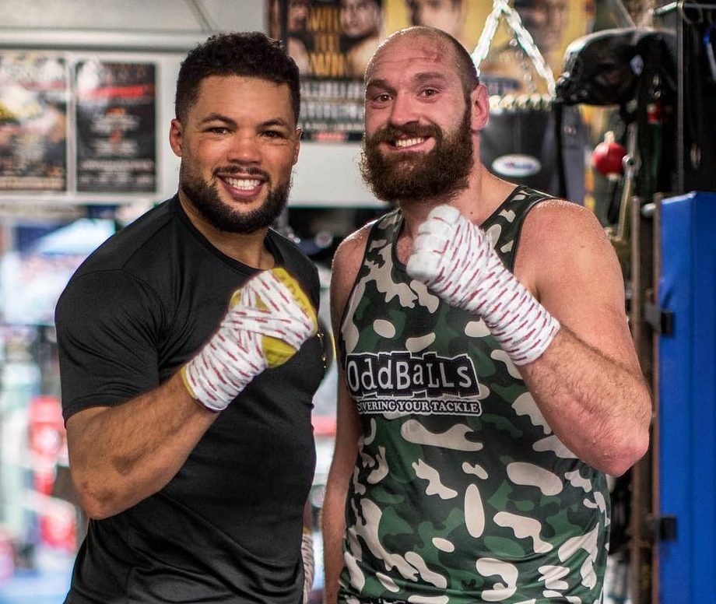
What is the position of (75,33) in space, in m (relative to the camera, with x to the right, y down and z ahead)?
(-1.20, -1.14, 4.19)

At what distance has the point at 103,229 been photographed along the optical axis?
14.3 feet

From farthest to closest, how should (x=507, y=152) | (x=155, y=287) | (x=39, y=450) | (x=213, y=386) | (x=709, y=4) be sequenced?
(x=39, y=450) → (x=507, y=152) → (x=709, y=4) → (x=155, y=287) → (x=213, y=386)

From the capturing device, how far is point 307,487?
1938 mm

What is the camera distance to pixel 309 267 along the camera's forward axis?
215cm

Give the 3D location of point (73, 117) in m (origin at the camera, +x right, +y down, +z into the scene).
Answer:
(-1.24, -0.80, 4.30)

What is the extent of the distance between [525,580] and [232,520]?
0.53m

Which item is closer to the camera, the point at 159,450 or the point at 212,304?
the point at 159,450

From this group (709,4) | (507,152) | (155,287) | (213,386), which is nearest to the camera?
(213,386)

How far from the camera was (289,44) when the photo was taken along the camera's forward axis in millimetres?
4258

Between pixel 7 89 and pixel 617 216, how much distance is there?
261cm

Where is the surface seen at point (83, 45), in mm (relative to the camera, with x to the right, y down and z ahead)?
(-1173, -1097, 4227)

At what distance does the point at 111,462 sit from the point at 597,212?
347cm

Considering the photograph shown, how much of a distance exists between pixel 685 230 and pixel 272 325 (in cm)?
183

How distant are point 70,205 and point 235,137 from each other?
8.87 feet

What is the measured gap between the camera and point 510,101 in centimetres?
367

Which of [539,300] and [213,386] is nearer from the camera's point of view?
[213,386]

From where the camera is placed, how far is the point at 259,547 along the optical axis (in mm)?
1798

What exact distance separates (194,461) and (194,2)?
2.93 m

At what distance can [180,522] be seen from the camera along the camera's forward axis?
68.2 inches

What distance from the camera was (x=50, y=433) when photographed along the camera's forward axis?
172 inches

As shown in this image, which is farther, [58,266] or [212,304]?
[58,266]

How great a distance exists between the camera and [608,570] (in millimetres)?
4141
